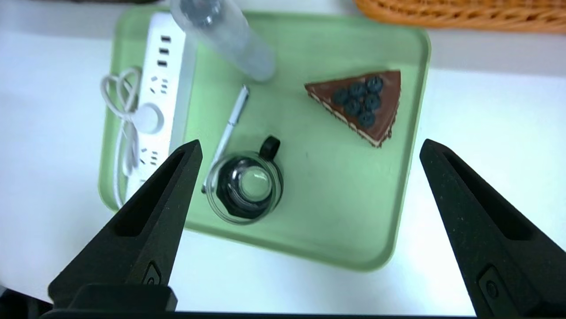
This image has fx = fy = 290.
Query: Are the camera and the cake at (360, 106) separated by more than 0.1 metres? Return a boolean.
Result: True
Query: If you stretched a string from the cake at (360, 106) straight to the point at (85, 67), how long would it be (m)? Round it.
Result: The distance is about 0.38 metres.
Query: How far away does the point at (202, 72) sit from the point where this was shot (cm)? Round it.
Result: Approximately 36 centimetres.
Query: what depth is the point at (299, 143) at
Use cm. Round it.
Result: Approximately 33 centimetres.
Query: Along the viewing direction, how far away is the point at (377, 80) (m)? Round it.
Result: Maybe 0.26 metres.
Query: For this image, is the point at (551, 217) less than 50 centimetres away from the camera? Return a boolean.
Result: True
